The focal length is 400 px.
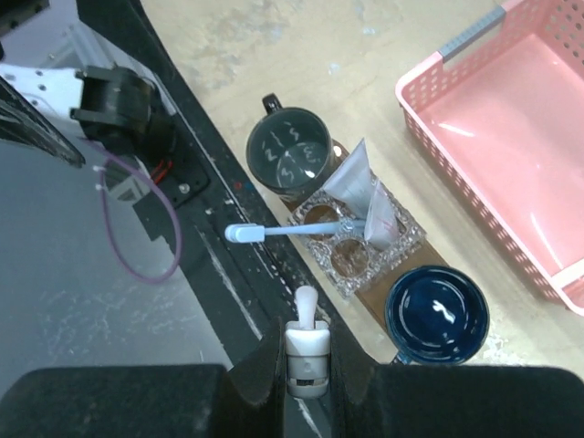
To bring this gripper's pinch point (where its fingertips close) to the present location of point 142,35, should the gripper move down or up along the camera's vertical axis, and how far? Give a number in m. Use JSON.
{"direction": "up", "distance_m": 0.162}

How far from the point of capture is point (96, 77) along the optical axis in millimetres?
452

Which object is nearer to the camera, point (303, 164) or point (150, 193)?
point (303, 164)

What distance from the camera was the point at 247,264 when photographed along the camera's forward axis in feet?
1.697

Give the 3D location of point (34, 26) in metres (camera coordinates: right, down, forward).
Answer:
(-0.424, -0.317, 0.677)

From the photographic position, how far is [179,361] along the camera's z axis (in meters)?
0.512

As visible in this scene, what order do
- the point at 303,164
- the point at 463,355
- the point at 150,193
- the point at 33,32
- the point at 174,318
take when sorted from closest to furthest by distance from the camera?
the point at 463,355 → the point at 303,164 → the point at 174,318 → the point at 150,193 → the point at 33,32

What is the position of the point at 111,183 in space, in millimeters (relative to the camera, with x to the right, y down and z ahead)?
(-265, -52, 600)

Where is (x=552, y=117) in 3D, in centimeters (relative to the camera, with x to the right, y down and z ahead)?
(30.4, -11.9, 44.2)

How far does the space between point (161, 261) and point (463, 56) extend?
0.454m

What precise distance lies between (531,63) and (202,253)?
477 mm

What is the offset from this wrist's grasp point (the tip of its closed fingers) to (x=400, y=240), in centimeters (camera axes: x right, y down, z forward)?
(9.4, -1.8, 21.7)

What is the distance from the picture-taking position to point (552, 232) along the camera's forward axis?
42.0 cm

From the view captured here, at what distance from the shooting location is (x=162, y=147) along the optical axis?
1.799 ft

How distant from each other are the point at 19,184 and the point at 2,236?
0.086 metres

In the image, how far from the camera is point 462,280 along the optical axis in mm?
337

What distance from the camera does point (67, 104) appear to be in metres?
0.444

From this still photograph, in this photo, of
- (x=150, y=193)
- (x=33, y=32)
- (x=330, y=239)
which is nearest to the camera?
(x=330, y=239)

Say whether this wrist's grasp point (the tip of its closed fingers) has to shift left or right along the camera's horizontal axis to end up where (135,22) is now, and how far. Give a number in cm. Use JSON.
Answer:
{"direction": "left", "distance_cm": 11.0}

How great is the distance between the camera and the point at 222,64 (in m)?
0.595

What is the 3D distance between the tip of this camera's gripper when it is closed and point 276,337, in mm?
37

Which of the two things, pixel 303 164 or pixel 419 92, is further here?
pixel 303 164

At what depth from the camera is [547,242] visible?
1.376 ft

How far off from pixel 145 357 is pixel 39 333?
0.595ft

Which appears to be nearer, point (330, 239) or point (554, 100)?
point (330, 239)

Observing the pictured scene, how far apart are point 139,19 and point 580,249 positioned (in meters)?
0.468

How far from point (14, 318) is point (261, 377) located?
0.670m
